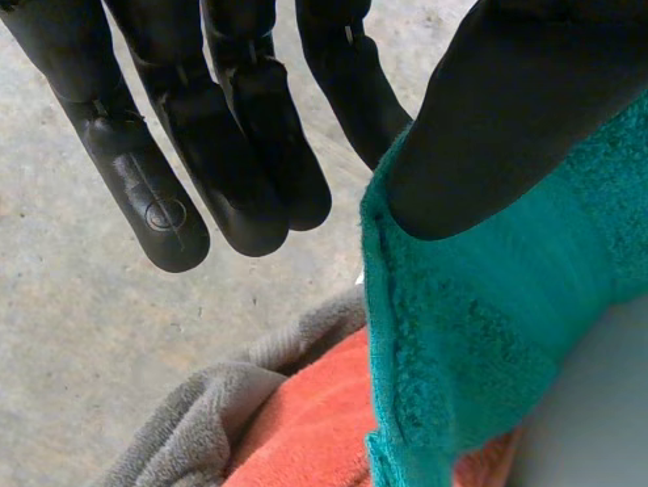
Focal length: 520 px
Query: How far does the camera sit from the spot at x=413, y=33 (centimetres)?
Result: Roughly 66.6 cm.
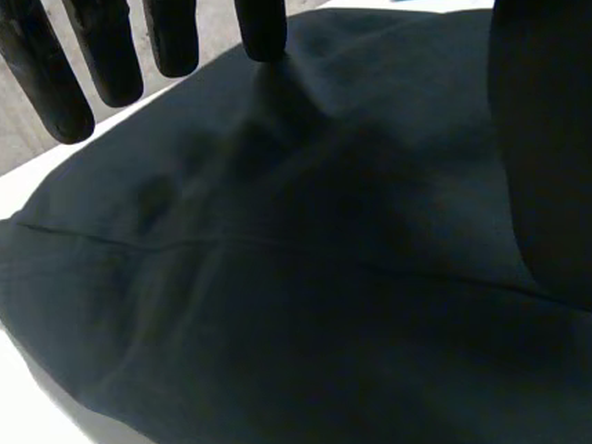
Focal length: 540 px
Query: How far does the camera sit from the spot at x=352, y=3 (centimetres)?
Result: Roughly 83.7 cm.
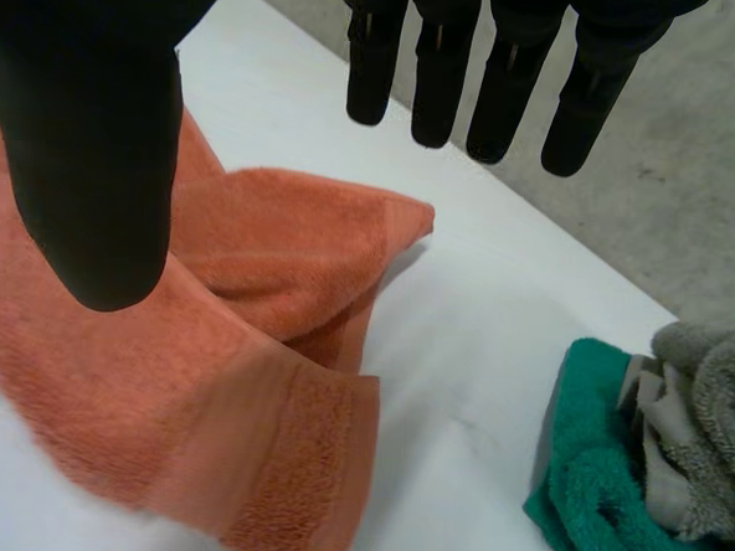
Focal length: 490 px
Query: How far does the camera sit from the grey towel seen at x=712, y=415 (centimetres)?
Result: Roughly 21.3 cm.
